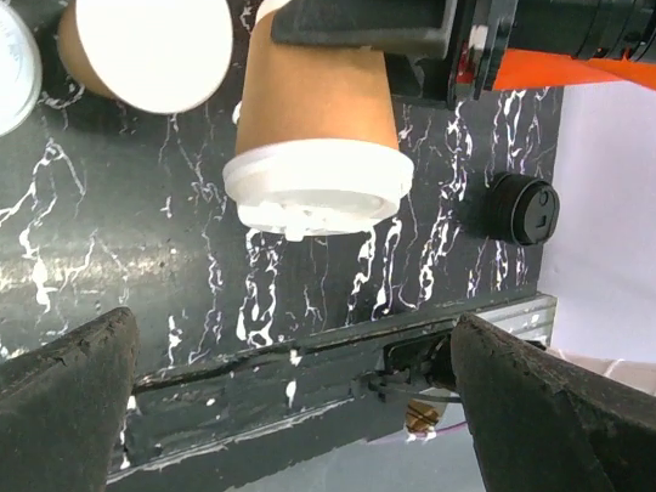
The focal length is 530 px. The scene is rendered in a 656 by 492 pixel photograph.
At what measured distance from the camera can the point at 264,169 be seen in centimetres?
22.1

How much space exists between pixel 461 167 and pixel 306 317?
0.887ft

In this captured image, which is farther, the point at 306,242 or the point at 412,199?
the point at 412,199

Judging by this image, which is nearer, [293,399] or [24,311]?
[24,311]

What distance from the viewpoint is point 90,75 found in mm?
286

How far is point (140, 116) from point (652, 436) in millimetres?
370

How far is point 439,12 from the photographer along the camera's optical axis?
0.215m

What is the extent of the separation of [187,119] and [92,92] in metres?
0.071

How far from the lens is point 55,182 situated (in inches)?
13.39

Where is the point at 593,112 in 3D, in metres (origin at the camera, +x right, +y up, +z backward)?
(0.383, 0.193, -0.777)

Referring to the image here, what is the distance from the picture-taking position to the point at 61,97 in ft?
1.095

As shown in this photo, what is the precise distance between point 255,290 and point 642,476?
1.347 feet

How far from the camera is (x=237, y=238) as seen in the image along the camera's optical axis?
0.443 meters

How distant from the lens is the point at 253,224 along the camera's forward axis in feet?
0.866

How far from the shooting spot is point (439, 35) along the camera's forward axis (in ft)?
0.674

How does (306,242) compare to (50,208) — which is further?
(306,242)

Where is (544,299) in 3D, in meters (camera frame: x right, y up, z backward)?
(0.339, -0.084, -0.837)

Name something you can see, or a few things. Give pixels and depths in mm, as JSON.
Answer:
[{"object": "lidded cup", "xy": [318, 118], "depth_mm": 220}]
